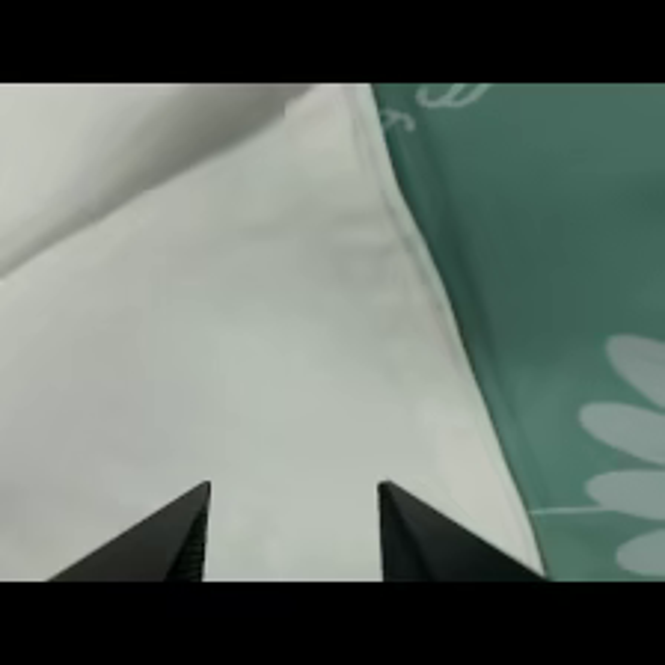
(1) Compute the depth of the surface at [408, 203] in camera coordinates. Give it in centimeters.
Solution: 19.4
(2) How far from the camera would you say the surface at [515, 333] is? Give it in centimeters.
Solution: 19.2
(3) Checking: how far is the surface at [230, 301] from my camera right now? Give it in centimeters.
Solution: 25.2
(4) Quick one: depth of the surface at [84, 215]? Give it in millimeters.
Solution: 280
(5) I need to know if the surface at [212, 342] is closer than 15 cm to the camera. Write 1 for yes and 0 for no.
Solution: 0
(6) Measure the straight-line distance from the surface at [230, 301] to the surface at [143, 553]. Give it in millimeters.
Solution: 128
